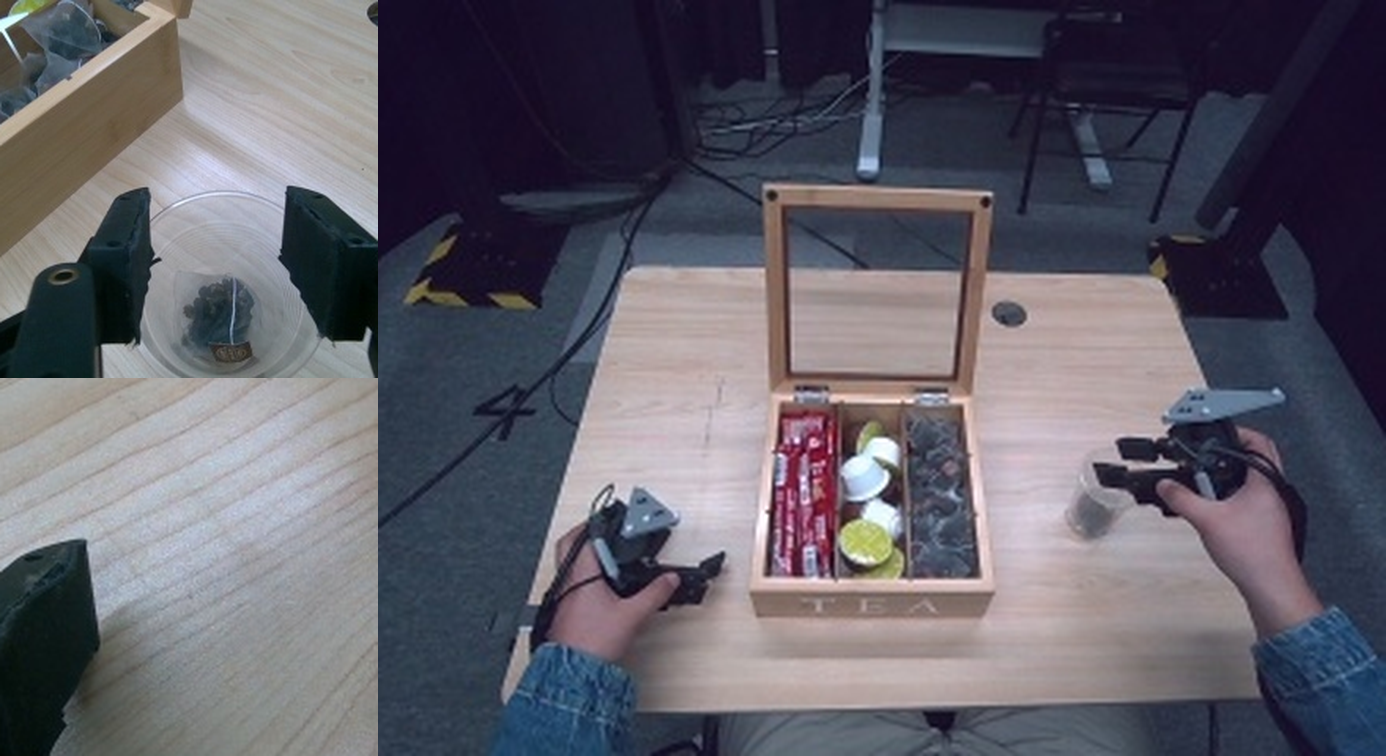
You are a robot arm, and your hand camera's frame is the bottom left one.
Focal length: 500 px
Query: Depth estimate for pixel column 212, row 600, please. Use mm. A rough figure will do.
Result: 104
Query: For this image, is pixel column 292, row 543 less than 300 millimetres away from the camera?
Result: Yes.
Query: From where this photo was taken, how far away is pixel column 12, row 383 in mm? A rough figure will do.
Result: 137
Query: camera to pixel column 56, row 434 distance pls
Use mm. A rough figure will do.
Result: 128
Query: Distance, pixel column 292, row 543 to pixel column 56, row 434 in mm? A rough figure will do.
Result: 65
